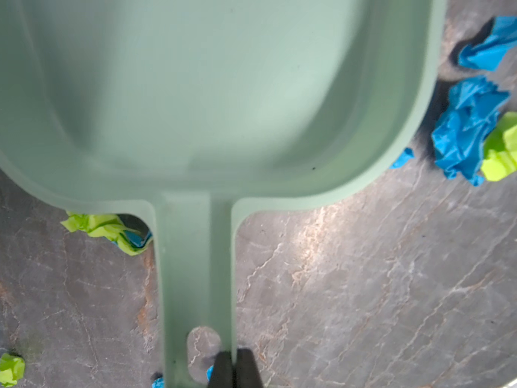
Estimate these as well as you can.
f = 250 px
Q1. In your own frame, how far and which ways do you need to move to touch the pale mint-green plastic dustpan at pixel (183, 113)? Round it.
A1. 0.02m to the left, 0.08m up and 0.05m forward in the hand's frame.

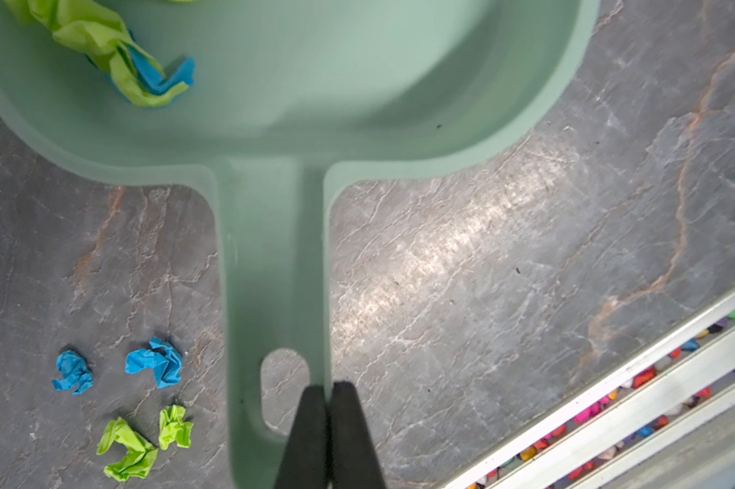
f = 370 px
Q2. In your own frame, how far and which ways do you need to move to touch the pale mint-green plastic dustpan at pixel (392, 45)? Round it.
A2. 0.02m to the right, 0.08m up and 0.06m forward in the hand's frame.

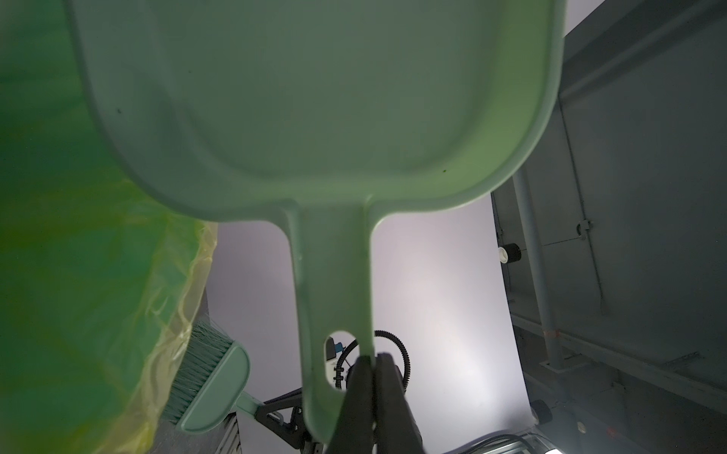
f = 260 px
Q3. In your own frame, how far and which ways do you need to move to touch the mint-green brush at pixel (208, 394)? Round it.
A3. 0.23m to the left, 0.29m down and 0.17m forward in the hand's frame.

